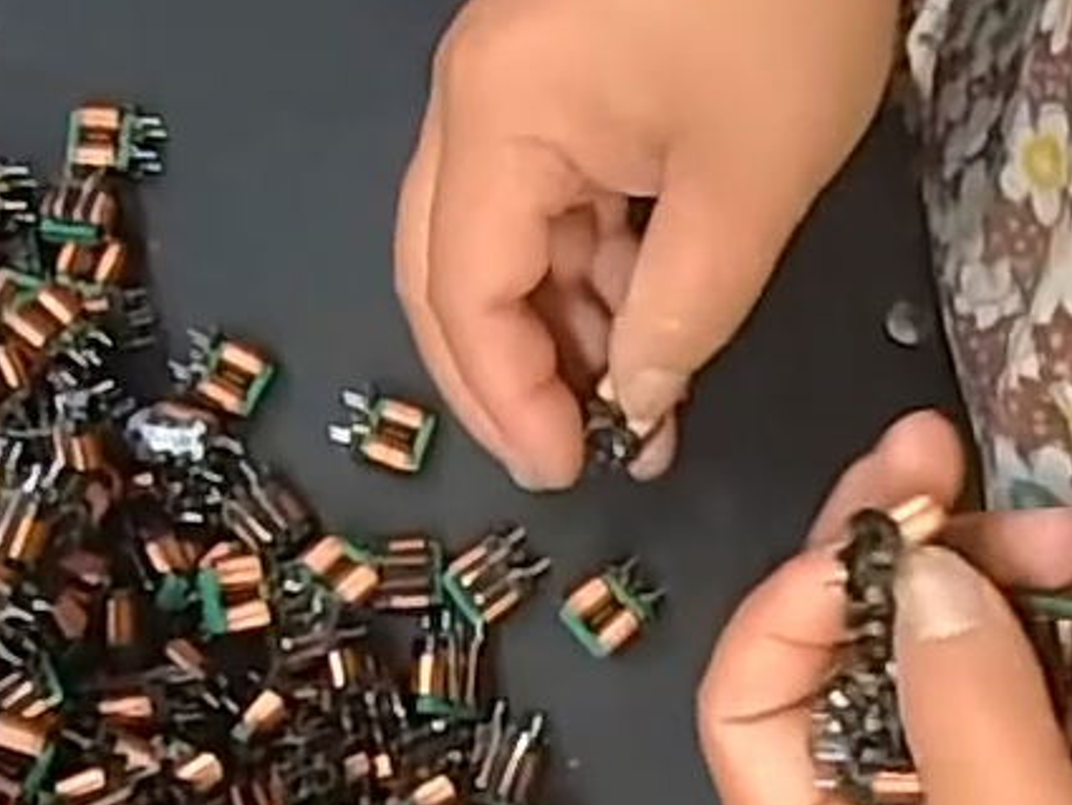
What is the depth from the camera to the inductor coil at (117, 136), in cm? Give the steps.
Opposite edges: (66, 140), (169, 140)
Real span across the view ≈ 2.3 cm
Span in the image = 169 − 66 = 103 px
Focal length ≈ 1570 px
Distance from the camera = focal length × real span ÷ span in the image = 1570 × 2.3 ÷ 103 = 35.1 cm
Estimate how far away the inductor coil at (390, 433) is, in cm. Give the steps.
Opposite edges: (338, 412), (432, 447)
Real span across the view ≈ 2.1 cm
Span in the image = √((432 − 338)² + (447 − 412)²) = 100 px
Distance from the camera = focal length × real span ÷ span in the image = 1570 × 2.1 ÷ 100 = 33.0 cm
